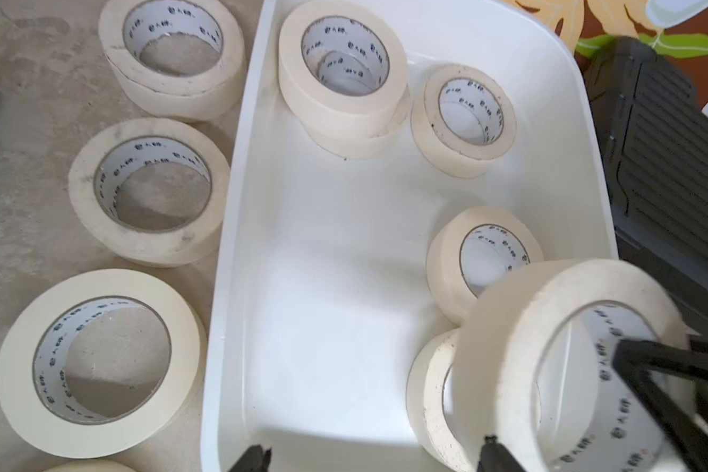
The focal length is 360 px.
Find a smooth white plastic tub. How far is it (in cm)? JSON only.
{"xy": [326, 317], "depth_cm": 32.4}
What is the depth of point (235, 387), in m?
0.241
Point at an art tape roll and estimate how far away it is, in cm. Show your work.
Location: (71, 432)
Endpoints: (49, 288), (148, 437)
Apparent size = sqrt((148 - 49)**2 + (437 - 288)**2) = 179 px
True size ~ 11.7 cm
Depth = focal length * true size / apparent size = 360 * 11.7 / 179 = 23.5 cm
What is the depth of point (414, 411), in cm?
30.7
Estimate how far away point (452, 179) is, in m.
0.405
